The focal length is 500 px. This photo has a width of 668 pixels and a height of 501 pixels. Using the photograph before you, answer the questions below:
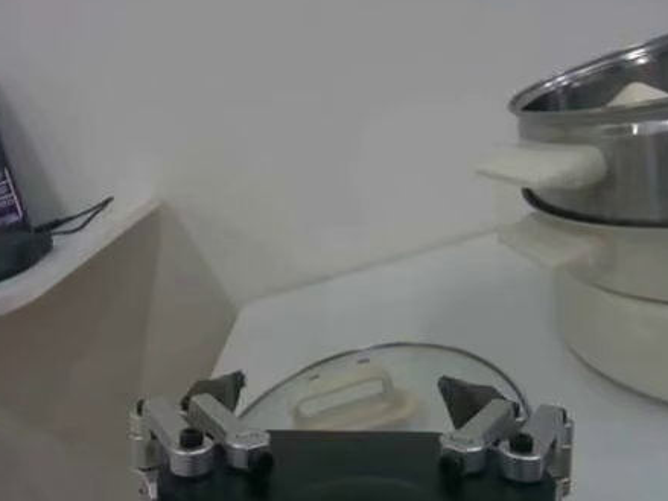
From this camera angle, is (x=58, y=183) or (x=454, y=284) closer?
(x=454, y=284)

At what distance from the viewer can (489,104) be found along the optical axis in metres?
0.687

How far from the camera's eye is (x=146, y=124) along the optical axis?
72.6cm

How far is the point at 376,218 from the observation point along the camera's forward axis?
2.459 ft

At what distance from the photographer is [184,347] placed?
2.761 ft

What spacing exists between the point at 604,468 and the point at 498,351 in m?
0.158

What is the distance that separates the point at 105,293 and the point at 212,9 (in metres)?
0.470

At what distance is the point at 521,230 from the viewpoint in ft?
1.327

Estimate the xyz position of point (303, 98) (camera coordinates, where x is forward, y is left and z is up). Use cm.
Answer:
(70.0, 4.3, 21.1)

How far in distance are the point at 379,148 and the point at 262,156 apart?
6.67 inches

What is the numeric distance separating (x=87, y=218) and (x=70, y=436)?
1.518 feet

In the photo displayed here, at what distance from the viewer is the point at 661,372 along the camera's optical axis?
352mm

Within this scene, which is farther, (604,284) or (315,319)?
(315,319)

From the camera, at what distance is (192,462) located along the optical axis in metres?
0.144

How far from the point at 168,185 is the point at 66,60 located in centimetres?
22.1

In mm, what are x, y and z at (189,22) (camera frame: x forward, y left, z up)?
(677, 197, 309)

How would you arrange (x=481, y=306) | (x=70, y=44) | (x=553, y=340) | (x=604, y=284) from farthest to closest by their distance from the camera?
(x=70, y=44)
(x=481, y=306)
(x=553, y=340)
(x=604, y=284)

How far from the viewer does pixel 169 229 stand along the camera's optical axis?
77.5 cm

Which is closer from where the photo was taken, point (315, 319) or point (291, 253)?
point (315, 319)

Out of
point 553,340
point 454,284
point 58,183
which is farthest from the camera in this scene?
point 58,183

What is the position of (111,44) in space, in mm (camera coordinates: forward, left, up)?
(694, 311, 286)

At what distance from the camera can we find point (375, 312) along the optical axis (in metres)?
0.627

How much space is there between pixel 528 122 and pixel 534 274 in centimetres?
27.6
